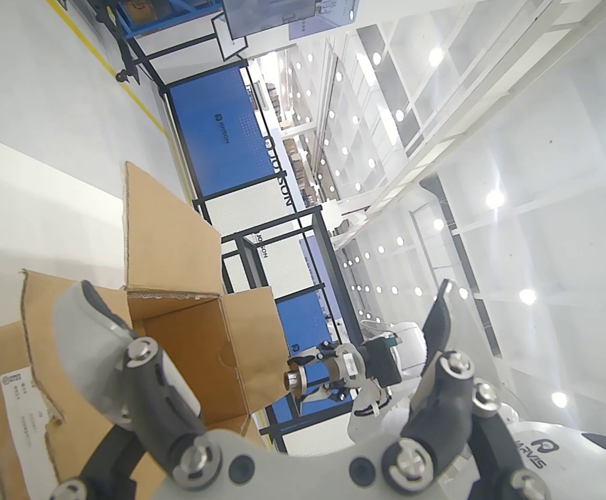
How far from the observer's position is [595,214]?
3.446m

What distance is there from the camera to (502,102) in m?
4.187

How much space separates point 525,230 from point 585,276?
98.8 centimetres

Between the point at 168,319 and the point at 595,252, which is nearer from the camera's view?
the point at 168,319

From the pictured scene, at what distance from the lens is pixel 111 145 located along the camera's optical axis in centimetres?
200.9

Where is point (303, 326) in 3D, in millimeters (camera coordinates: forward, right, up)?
(3240, 3, -885)

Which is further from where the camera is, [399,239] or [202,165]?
[399,239]

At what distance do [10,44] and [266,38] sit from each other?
2701mm

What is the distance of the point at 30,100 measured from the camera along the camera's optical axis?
1304mm

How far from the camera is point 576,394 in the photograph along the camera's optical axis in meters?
3.909

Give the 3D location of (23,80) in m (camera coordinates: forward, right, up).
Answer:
(1.289, -1.338, 0.822)

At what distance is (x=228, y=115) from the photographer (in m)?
3.722

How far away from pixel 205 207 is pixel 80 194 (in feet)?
10.747

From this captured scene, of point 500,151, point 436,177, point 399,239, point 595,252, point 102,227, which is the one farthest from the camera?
point 399,239

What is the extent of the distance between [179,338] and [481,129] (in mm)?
5483

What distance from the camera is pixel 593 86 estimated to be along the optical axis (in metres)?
3.174

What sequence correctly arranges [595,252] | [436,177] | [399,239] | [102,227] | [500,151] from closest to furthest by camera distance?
[102,227], [595,252], [500,151], [436,177], [399,239]

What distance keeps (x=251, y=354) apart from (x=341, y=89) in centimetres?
614.3

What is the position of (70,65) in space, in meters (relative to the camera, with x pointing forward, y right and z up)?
(1.763, -1.483, 1.185)

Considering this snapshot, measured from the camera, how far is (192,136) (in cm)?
370.0

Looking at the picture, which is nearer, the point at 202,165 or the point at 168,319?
the point at 168,319

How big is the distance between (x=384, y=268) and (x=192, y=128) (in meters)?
5.035

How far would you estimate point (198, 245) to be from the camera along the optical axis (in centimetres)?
43.0
